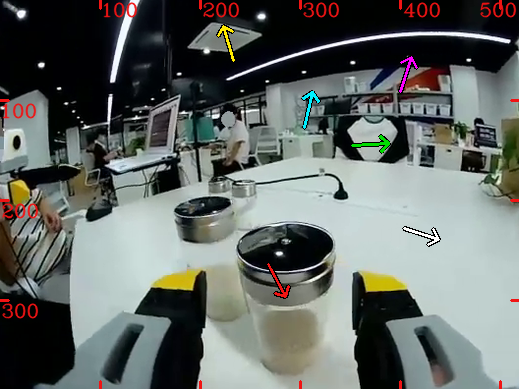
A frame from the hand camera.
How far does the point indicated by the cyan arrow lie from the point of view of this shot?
17.5 feet
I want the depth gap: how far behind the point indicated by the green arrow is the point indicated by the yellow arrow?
3.8 feet
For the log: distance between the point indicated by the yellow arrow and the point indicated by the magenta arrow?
13.7 feet
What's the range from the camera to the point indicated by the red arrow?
0.3 feet
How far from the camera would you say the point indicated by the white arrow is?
0.8 feet
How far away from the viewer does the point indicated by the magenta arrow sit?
9.9 feet
